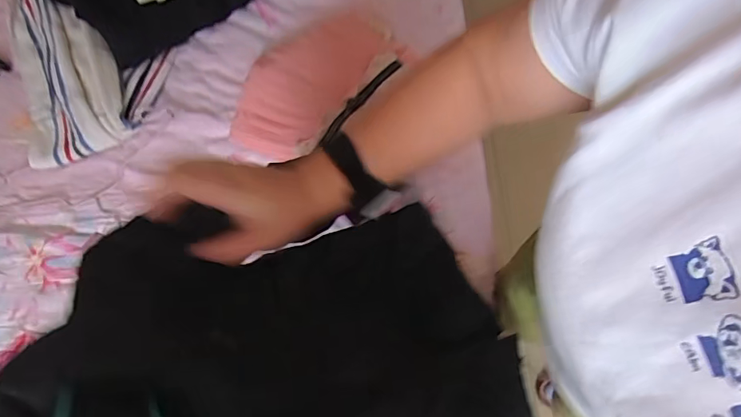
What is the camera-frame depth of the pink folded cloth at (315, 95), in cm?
83.0
